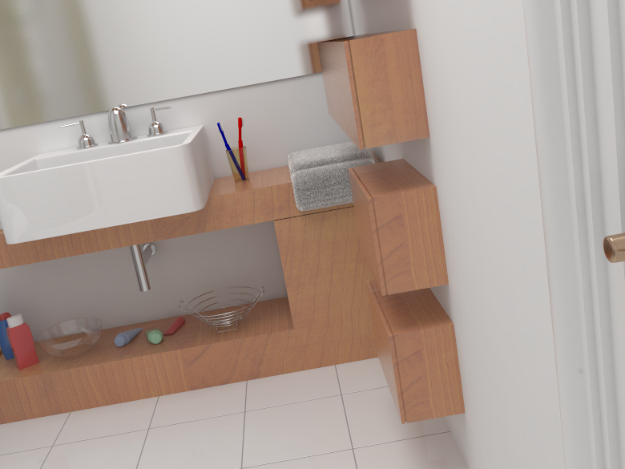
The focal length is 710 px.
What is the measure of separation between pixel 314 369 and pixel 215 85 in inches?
44.8

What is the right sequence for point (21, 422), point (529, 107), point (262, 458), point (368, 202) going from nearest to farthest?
point (529, 107) → point (368, 202) → point (262, 458) → point (21, 422)

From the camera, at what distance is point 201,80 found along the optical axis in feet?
8.84

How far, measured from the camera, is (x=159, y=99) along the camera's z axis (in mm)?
2700

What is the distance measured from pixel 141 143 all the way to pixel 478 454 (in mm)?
1608

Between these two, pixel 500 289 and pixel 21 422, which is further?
pixel 21 422

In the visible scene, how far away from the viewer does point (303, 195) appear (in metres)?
2.43

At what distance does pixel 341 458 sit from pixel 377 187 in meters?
0.83

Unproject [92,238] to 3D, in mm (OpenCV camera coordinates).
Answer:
(-769, 14, 2469)

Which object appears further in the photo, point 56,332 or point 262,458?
point 56,332

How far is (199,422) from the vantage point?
2409 millimetres

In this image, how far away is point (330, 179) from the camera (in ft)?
7.98

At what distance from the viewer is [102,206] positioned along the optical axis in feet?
7.39

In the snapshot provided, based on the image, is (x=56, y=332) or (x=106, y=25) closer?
(x=106, y=25)

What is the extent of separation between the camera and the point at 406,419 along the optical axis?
182 centimetres

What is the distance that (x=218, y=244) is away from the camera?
113 inches

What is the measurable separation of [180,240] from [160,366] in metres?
0.52

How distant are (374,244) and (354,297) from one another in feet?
3.02

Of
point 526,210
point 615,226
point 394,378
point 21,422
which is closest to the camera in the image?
point 615,226

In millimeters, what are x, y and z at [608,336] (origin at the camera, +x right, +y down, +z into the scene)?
(325, 111, 790)

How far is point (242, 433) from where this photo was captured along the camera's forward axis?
2.29 metres

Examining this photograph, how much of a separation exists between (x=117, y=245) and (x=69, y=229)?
24cm

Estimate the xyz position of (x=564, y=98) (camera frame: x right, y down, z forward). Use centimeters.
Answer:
(26, -14, 74)
